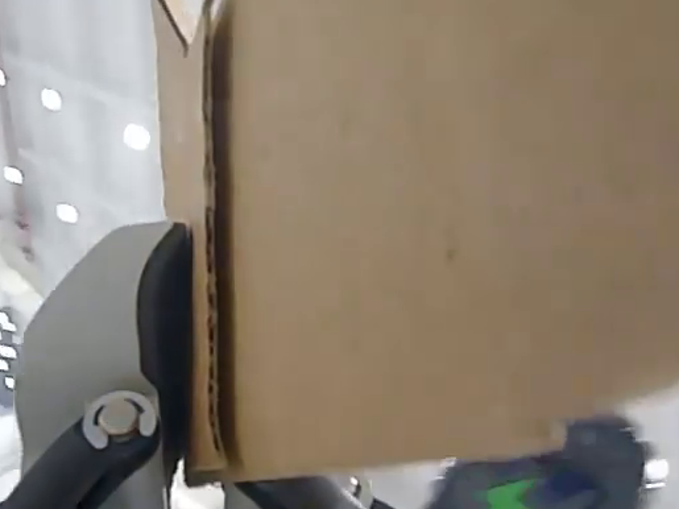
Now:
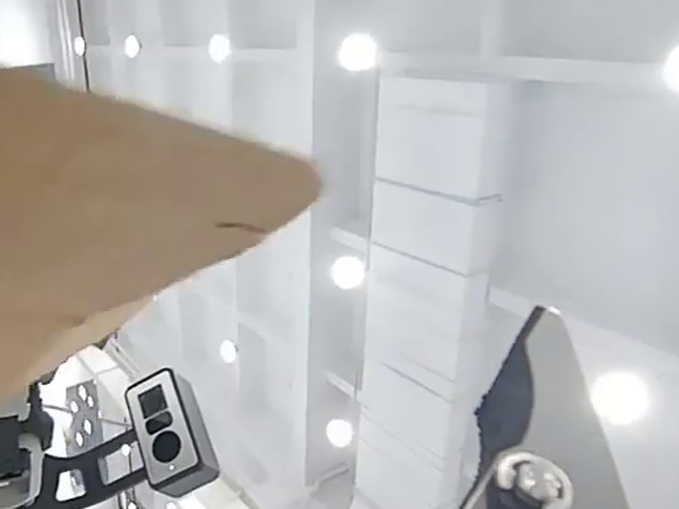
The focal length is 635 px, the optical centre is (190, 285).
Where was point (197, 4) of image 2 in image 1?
out of view
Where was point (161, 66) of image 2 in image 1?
out of view
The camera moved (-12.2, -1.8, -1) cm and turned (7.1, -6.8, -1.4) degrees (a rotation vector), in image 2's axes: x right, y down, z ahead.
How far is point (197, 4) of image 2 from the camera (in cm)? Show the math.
In image 1: out of view, so can't triangulate
Estimated depth ≈ 726.7 cm
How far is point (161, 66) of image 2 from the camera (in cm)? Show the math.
In image 1: out of view, so can't triangulate
Estimated depth ≈ 780.3 cm
